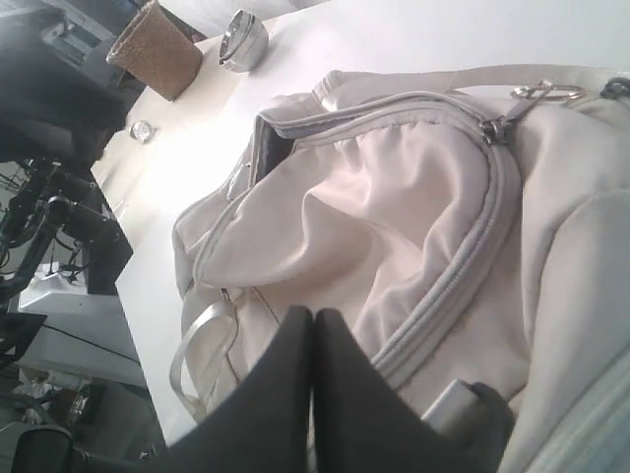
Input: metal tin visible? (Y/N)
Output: Y.
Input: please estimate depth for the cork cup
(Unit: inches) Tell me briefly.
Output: The range from the camera to the cork cup is 63.2 in.
